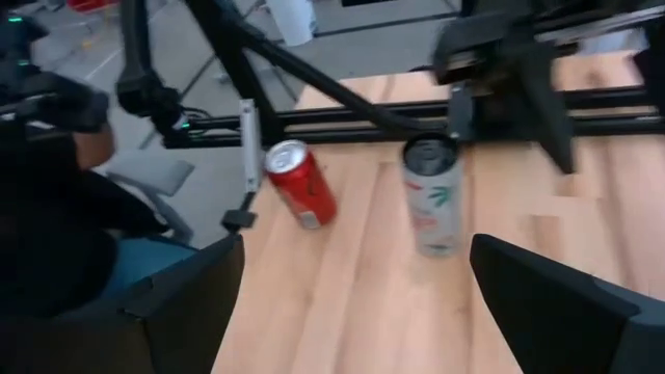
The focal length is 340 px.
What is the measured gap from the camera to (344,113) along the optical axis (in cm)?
60.7

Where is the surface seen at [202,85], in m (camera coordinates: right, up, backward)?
(-0.931, 0.759, -2.442)

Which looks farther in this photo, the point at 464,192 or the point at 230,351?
the point at 464,192

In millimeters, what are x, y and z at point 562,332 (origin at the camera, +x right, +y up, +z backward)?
(50, -30, -71)

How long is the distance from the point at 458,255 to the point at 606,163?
0.744ft

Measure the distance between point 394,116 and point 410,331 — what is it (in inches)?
11.96

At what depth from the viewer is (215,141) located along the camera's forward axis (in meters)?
0.690

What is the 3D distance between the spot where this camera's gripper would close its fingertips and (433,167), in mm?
212

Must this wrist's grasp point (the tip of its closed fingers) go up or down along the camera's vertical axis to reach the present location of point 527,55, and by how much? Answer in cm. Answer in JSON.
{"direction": "up", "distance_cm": 9.3}

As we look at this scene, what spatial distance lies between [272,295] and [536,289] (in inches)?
15.75

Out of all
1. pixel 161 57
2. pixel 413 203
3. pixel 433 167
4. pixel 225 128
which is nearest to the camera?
pixel 433 167

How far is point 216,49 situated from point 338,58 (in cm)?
205.4

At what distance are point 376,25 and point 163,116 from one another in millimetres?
2234

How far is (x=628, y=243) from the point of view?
35.8cm

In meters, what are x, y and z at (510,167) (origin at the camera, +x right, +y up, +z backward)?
(0.248, 0.030, -0.459)

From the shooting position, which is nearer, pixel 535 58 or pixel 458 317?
pixel 535 58

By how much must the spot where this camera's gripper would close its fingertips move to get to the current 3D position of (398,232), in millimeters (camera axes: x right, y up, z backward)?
(81, -38, -338)

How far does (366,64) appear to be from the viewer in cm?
223.8

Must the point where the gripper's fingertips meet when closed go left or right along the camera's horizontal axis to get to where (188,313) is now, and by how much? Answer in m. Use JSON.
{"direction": "left", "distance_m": 0.041}

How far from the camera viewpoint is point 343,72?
2.271m

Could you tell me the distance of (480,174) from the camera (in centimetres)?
46.8

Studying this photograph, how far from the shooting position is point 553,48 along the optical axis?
0.605 feet

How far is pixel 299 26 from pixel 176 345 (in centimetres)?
297.8

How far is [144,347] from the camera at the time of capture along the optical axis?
0.059 metres

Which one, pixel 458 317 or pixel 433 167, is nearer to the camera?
pixel 433 167

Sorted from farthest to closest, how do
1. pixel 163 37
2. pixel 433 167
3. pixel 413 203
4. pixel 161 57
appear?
pixel 163 37, pixel 161 57, pixel 413 203, pixel 433 167

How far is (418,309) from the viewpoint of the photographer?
37.8 centimetres
